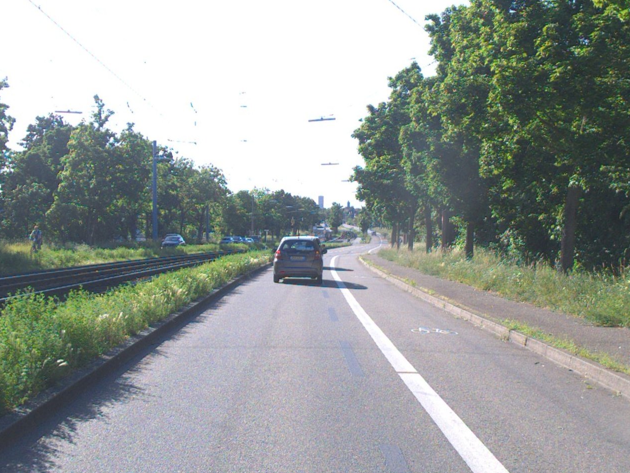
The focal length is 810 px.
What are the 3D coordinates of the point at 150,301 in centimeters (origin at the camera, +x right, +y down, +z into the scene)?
(-257, 97, 1260)

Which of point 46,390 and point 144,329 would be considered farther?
point 144,329

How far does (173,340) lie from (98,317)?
2.88m

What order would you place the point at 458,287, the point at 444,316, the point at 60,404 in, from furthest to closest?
the point at 458,287 → the point at 444,316 → the point at 60,404

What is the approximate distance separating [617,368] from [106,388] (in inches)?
218

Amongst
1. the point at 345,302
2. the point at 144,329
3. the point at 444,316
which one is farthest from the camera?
the point at 345,302

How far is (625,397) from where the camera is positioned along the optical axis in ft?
27.4

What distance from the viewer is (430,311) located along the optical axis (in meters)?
17.7

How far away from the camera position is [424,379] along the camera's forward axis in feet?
28.8

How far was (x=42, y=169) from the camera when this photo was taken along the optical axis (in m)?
76.7

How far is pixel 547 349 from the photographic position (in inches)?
445

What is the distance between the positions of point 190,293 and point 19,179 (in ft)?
206

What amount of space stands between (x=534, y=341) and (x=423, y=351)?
2.07 metres

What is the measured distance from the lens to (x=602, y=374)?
9.23 meters

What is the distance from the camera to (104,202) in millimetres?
62992

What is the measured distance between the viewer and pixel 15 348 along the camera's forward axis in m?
6.98

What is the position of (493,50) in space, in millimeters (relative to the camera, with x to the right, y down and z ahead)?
(4246, -4216, 19148)

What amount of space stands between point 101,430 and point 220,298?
44.2ft

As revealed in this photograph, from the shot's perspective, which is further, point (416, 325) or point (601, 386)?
point (416, 325)

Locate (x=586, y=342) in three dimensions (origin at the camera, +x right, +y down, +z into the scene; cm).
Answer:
(377, 140, 1121)

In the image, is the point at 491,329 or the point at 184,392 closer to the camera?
the point at 184,392

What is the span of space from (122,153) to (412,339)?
53.8 metres

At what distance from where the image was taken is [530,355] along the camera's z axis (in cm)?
1107
